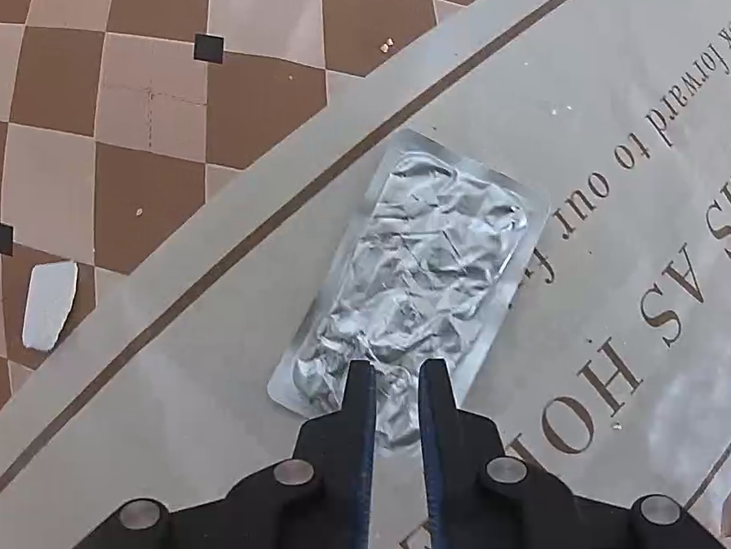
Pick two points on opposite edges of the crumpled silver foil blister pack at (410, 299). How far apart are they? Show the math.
True span ≈ 7.9 cm
Opposite edges: (332, 259), (493, 341)
Span in the image = √((493 - 332)² + (341 - 259)²) = 181 px
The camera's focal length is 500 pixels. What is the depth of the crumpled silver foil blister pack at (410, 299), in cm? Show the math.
Distance = focal length · true span / span in the image = 500 · 7.9 / 181 = 21.8 cm
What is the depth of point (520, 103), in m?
0.231
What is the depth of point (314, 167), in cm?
21.4
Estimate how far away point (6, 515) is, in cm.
16.9
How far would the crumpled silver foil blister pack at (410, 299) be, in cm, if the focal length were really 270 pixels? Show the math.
Distance = focal length · true span / span in the image = 270 · 7.9 / 181 = 11.8 cm
